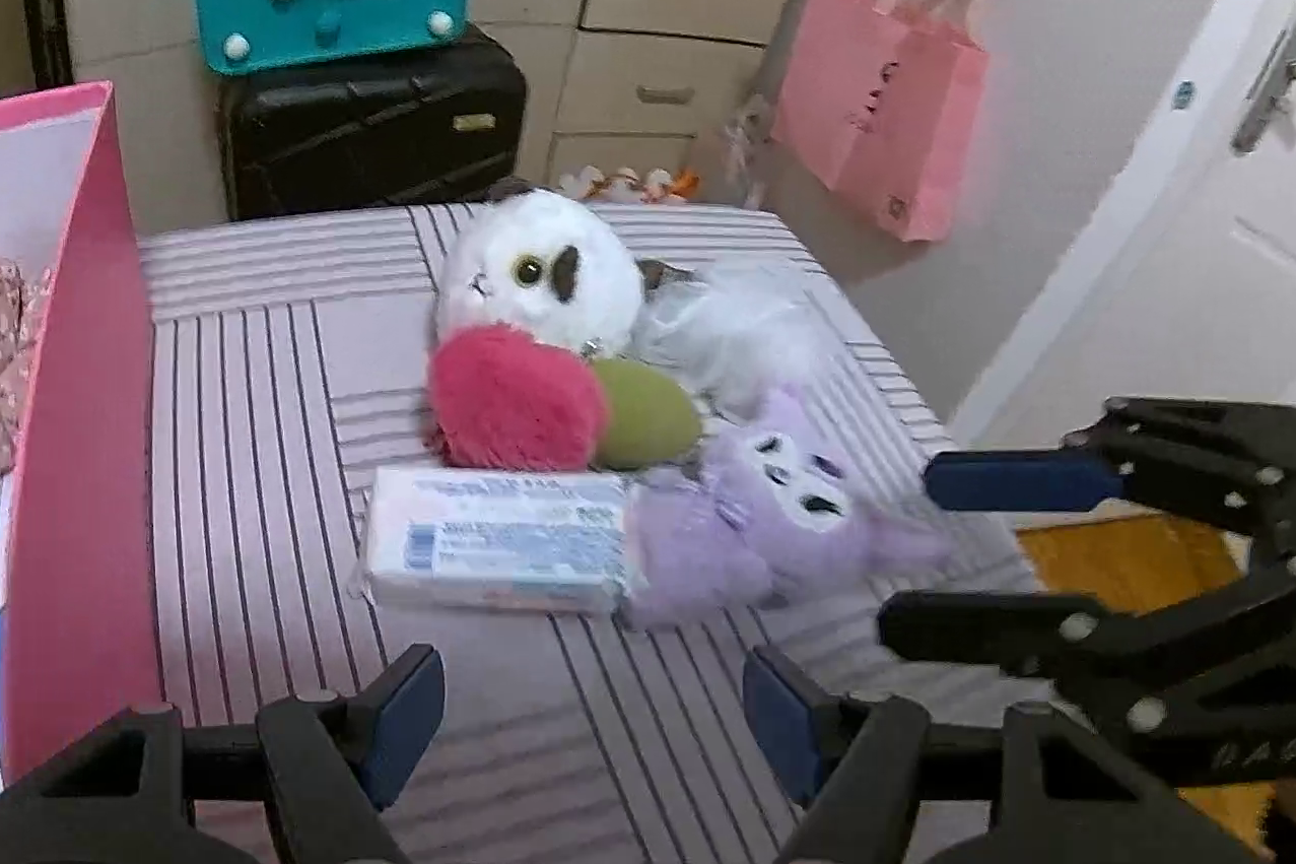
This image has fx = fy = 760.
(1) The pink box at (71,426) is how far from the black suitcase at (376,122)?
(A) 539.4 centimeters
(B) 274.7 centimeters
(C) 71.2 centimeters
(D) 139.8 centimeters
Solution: (C) 71.2 centimeters
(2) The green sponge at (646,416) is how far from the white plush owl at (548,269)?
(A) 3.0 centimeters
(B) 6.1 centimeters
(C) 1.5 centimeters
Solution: (B) 6.1 centimeters
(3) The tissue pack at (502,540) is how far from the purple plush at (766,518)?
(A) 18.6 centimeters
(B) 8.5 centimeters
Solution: (B) 8.5 centimeters
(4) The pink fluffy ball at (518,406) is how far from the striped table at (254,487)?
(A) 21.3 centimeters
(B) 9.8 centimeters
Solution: (B) 9.8 centimeters
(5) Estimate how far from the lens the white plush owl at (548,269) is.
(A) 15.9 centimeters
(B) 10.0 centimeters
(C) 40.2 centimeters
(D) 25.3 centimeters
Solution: (D) 25.3 centimeters
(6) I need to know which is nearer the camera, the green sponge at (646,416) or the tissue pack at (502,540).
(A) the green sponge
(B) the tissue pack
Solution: (B) the tissue pack
